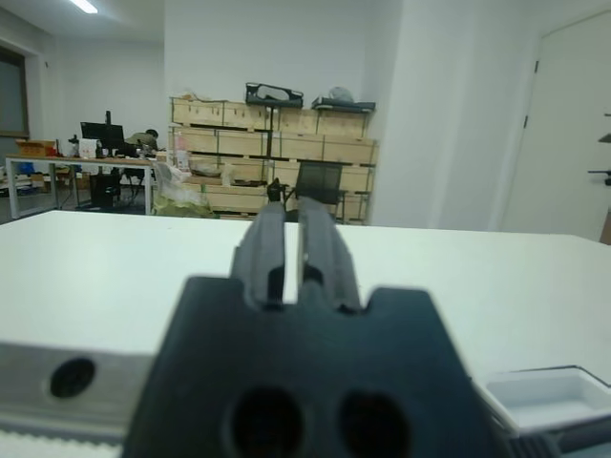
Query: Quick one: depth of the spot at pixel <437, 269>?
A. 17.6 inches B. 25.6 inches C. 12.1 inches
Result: A
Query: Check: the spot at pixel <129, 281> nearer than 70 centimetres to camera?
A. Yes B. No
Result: A
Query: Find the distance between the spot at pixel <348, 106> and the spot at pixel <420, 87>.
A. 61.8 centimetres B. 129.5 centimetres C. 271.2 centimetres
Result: A
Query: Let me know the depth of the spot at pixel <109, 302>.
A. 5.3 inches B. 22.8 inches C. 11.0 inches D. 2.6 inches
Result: C
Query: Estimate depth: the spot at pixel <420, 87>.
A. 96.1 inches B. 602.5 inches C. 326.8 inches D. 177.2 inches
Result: A
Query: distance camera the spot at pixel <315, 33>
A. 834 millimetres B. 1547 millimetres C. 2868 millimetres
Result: C
